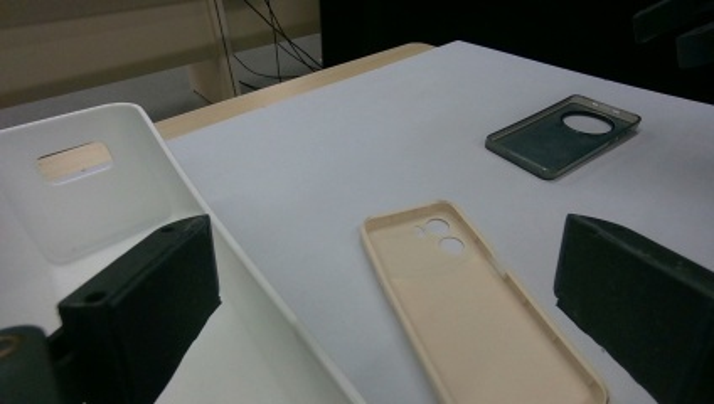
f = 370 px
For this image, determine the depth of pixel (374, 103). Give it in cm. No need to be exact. 46 centimeters
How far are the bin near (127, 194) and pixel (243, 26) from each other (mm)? 1598 millimeters
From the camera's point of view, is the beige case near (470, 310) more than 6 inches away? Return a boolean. true
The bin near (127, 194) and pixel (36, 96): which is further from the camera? pixel (36, 96)
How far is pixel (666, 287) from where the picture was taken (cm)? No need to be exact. 7 centimeters
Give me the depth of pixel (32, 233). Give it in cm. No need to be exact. 24 centimeters
